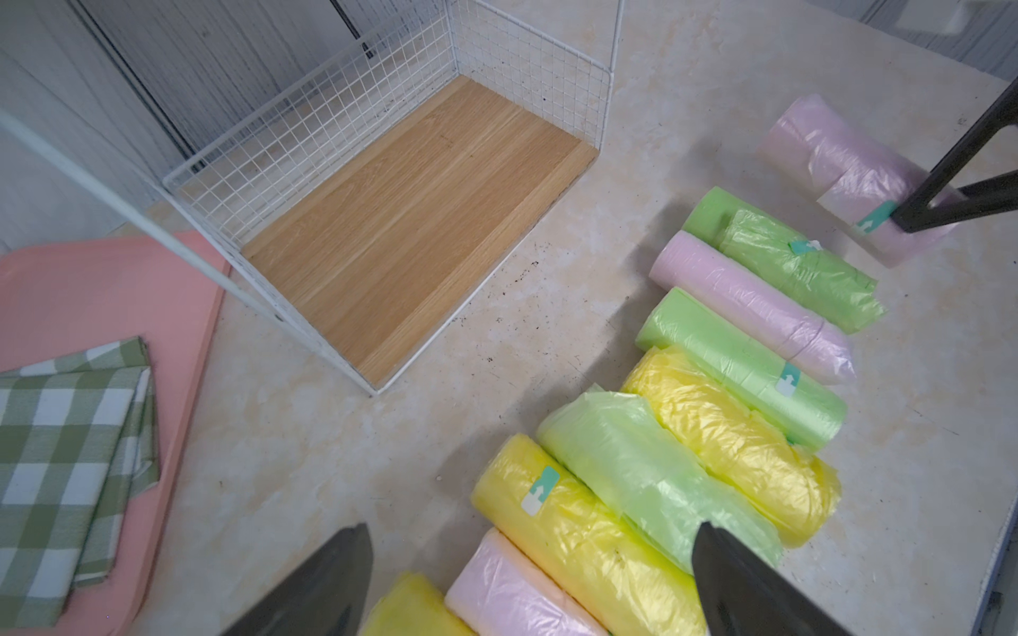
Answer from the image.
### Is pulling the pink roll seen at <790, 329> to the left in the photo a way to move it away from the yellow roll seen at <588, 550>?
no

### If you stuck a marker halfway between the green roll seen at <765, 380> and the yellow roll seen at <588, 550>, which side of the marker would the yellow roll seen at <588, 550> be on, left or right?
left

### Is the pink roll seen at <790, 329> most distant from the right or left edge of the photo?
left

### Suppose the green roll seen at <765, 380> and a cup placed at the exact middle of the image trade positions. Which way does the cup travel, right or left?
right

